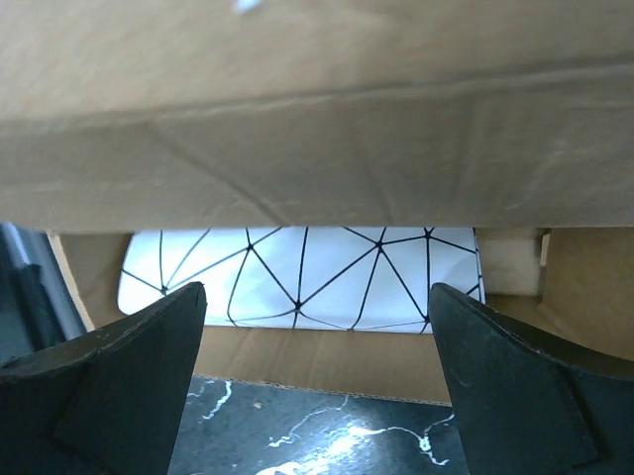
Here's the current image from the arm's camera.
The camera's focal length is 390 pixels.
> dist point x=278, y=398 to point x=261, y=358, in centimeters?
about 6.5 cm
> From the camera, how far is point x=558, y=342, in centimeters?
about 8.7 cm
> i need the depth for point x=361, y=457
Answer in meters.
about 0.201 m
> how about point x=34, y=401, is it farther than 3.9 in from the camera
nope
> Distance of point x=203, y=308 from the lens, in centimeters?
about 14.7 cm
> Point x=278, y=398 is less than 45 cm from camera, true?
yep
